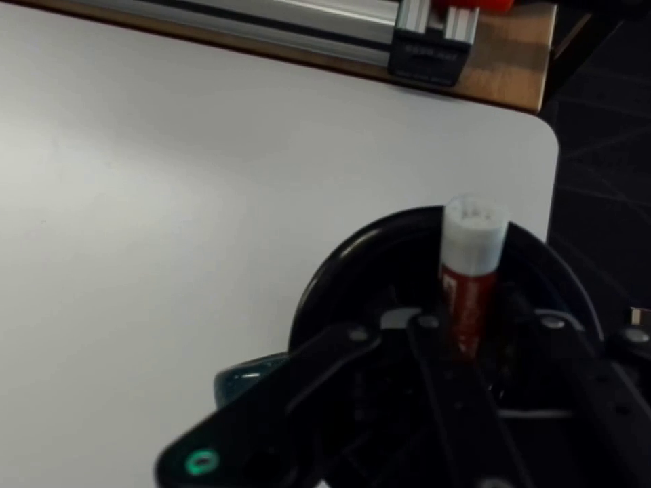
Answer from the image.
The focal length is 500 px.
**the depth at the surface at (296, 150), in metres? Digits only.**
0.265

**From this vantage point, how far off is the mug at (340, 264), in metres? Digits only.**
0.172

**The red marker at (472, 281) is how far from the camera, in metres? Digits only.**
0.157

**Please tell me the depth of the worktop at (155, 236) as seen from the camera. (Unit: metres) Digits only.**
0.260

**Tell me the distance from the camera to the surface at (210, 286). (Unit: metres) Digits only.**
0.255

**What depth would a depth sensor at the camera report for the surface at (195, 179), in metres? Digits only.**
0.264

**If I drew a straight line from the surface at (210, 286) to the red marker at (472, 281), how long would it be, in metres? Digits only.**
0.144

